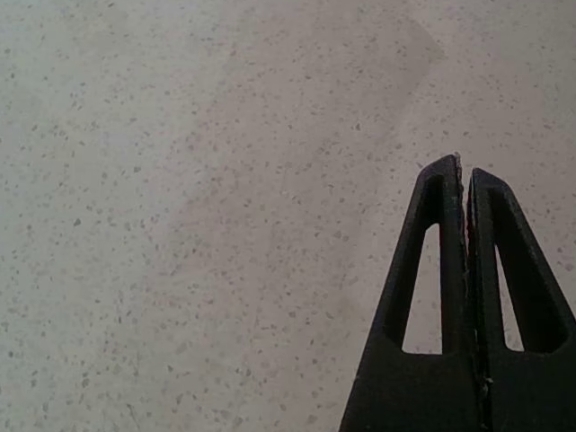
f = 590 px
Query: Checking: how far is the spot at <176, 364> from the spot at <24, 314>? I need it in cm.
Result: approx 8.5 centimeters
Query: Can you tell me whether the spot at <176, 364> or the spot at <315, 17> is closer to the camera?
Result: The spot at <176, 364> is in front.
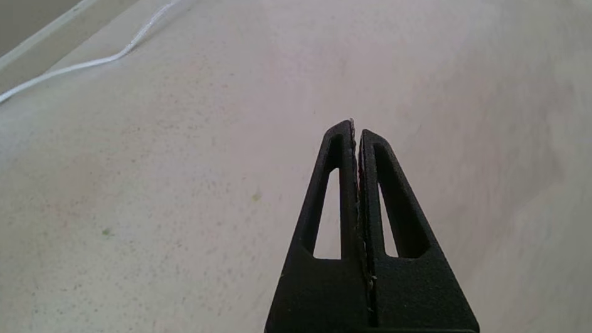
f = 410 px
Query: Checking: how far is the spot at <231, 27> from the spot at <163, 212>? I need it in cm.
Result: approx 27.7 centimeters
